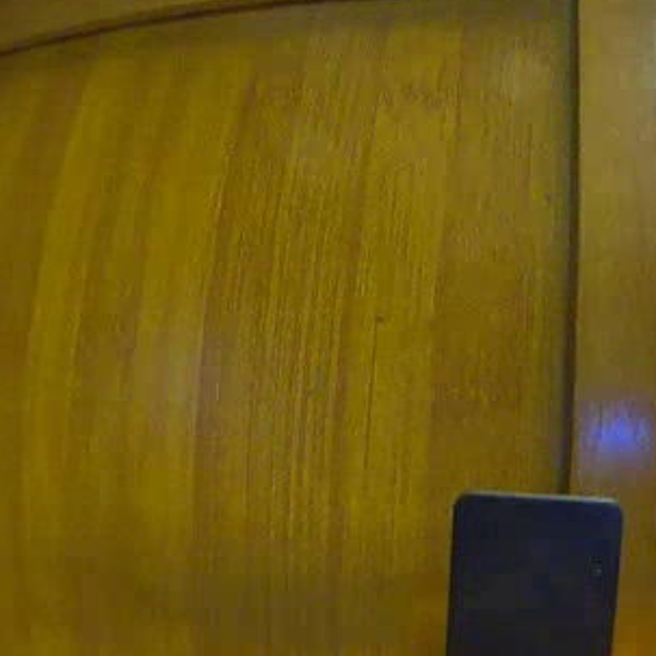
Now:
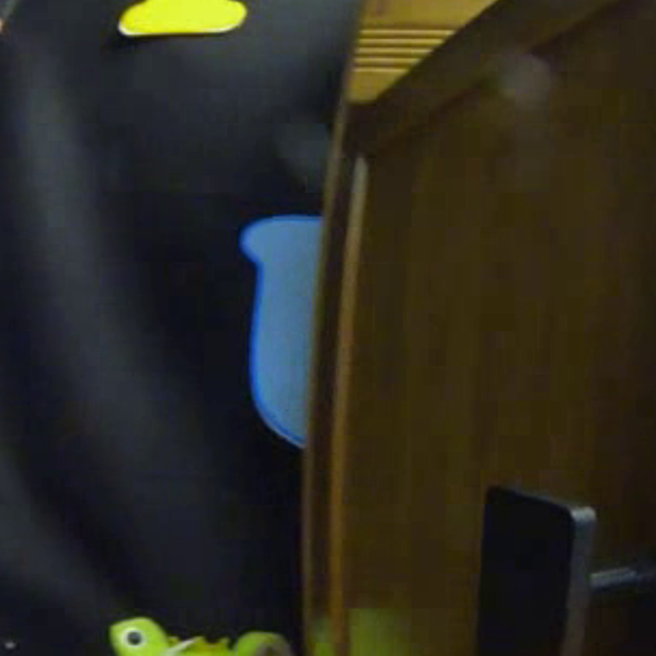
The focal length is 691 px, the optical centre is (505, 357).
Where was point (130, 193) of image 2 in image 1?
out of view
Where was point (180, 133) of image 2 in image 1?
out of view
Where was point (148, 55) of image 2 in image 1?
out of view
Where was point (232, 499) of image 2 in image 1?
hidden
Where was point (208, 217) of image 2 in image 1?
hidden
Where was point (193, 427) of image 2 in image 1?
out of view
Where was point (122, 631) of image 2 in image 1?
out of view
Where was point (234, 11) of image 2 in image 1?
out of view
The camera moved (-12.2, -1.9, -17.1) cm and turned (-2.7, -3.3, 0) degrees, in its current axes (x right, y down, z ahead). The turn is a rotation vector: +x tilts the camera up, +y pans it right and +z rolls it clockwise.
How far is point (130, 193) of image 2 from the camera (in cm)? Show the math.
Match in image 1: out of view, so can't triangulate
Depth ≈ 74.0 cm
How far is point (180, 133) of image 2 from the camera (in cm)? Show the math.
Match in image 1: out of view, so can't triangulate
Depth ≈ 75.5 cm
